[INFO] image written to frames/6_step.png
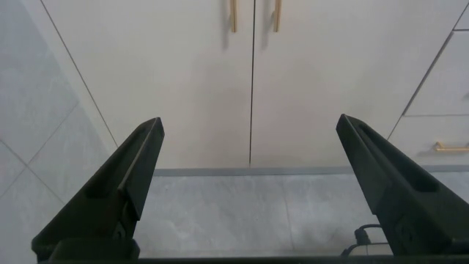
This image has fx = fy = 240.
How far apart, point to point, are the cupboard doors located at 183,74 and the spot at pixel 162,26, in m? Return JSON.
{"estimate_m": 0.106}
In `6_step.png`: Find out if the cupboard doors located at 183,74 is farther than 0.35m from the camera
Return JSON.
{"estimate": true}
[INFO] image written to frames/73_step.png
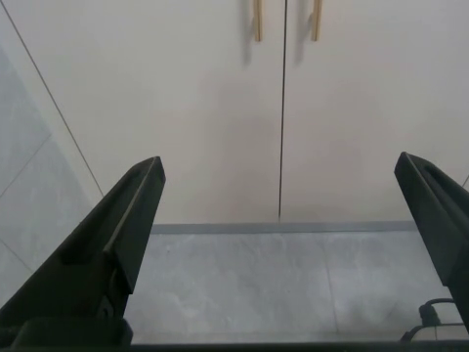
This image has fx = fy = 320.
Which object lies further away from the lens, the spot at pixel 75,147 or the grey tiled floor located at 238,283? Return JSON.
{"estimate": "grey tiled floor located at 238,283"}
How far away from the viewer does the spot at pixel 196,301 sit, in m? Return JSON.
{"estimate_m": 0.740}
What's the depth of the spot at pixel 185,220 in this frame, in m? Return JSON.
{"estimate_m": 0.763}
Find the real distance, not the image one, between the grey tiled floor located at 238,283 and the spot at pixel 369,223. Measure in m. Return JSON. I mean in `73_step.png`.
{"estimate_m": 0.383}
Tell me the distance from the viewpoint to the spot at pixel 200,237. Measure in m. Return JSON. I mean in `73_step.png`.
{"estimate_m": 0.874}
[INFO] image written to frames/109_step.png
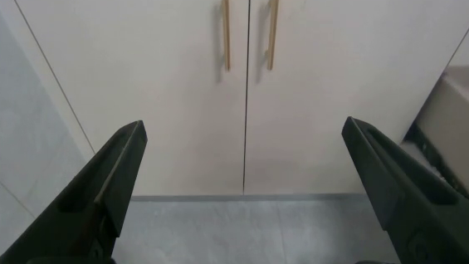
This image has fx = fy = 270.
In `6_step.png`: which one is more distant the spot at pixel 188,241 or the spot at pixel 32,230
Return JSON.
{"estimate": "spot at pixel 188,241"}
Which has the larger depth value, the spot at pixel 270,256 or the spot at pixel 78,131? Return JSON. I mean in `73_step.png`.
{"estimate": "spot at pixel 270,256"}
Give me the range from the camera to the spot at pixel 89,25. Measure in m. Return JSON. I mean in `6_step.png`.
{"estimate_m": 0.452}
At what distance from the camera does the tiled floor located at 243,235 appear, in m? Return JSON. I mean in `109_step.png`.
{"estimate_m": 0.845}
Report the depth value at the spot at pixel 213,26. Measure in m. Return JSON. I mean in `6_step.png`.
{"estimate_m": 0.456}
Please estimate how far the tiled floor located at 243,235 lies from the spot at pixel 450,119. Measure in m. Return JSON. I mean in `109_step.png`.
{"estimate_m": 0.615}
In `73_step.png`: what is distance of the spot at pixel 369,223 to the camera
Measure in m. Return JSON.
{"estimate_m": 0.828}
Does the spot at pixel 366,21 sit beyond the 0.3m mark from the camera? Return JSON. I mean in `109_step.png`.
{"estimate": true}
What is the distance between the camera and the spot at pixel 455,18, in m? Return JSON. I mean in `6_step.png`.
{"estimate_m": 0.456}
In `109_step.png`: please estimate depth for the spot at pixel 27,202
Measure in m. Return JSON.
{"estimate_m": 0.516}
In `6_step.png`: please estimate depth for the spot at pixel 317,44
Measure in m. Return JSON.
{"estimate_m": 0.486}
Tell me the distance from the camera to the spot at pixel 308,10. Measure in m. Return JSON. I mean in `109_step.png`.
{"estimate_m": 0.460}
